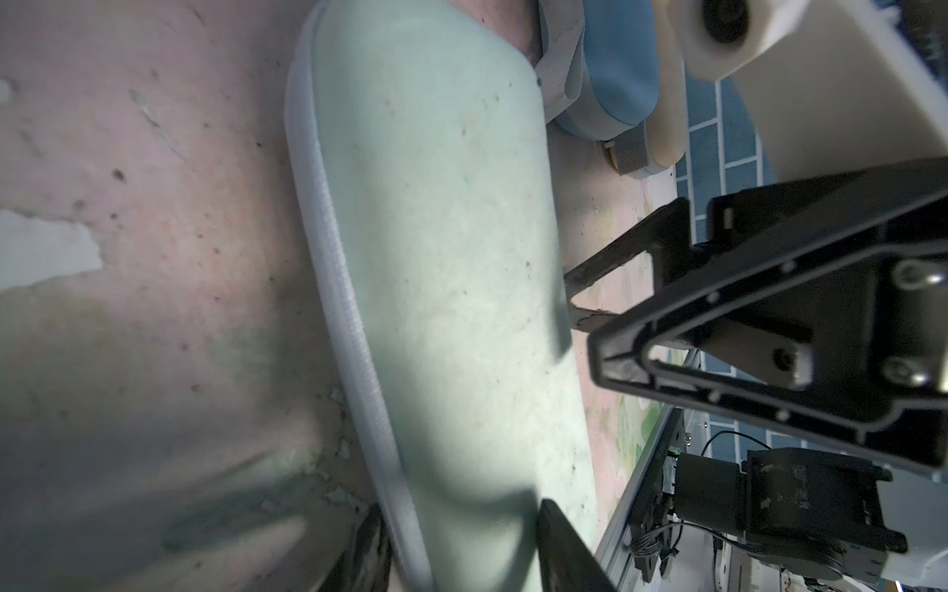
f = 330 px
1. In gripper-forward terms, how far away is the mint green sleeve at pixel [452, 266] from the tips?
1.4 centimetres.
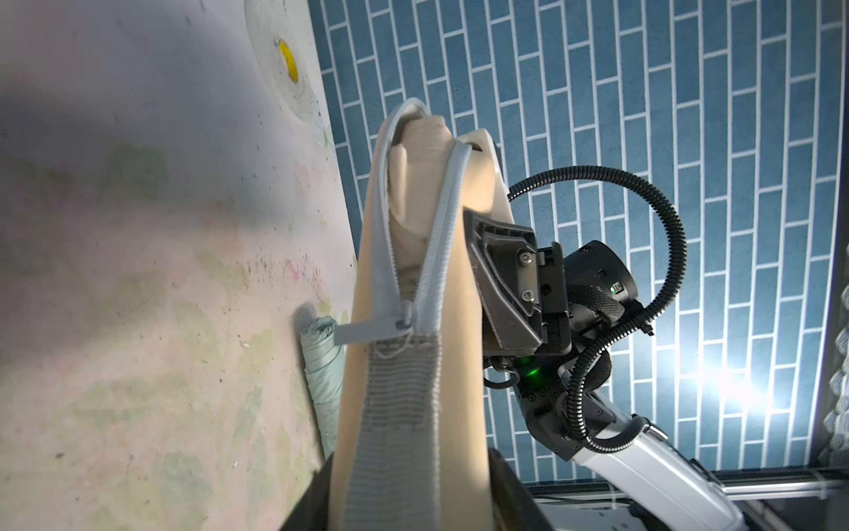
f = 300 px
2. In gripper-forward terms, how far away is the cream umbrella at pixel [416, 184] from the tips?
5.6 centimetres.
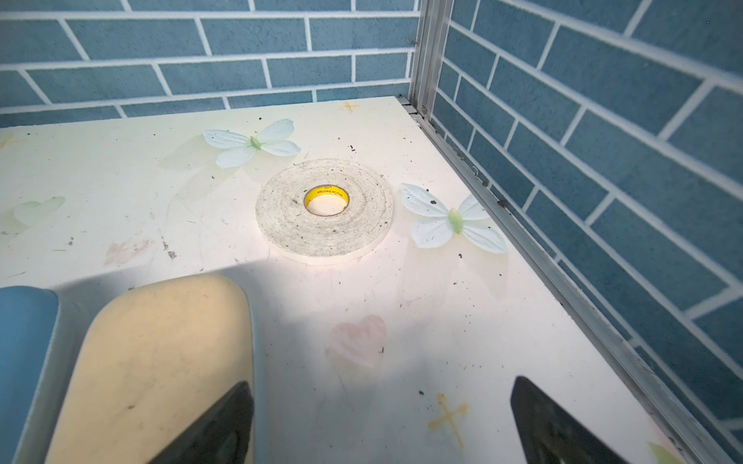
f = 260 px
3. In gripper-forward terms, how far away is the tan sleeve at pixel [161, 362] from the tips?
2.0 centimetres.
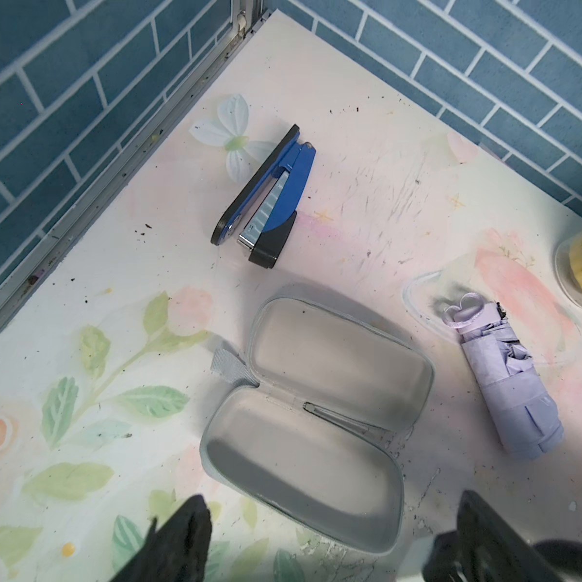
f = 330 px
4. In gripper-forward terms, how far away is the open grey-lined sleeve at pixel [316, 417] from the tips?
17.0 centimetres.
